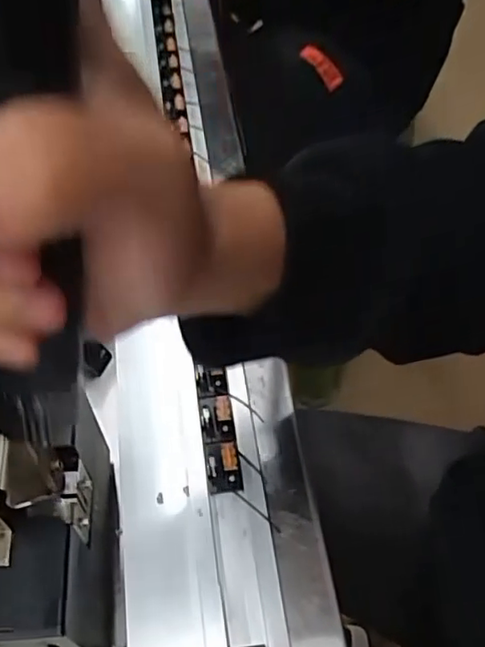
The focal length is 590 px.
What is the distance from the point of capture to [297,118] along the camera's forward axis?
3.161ft

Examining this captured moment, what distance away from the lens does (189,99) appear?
537 millimetres

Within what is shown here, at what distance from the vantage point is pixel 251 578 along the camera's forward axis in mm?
271

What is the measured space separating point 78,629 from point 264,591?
0.313 ft

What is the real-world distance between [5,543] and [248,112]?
0.833 metres

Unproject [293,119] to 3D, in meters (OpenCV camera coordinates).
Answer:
(0.073, -0.280, 0.965)

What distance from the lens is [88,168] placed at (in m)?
0.130

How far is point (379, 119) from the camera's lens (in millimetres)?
996

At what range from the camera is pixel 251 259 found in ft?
0.725

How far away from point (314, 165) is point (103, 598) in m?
0.229

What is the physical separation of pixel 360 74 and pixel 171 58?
0.458m

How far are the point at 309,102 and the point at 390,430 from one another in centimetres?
60.4

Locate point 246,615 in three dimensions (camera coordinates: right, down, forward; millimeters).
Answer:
(2, 139, 259)

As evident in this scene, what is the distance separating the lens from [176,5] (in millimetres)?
631

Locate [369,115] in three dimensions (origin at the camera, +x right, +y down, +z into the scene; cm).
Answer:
(18.5, -29.0, 98.4)

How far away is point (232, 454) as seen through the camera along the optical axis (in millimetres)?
306

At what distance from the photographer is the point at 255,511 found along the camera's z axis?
293 millimetres

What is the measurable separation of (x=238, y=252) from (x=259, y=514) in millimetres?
144
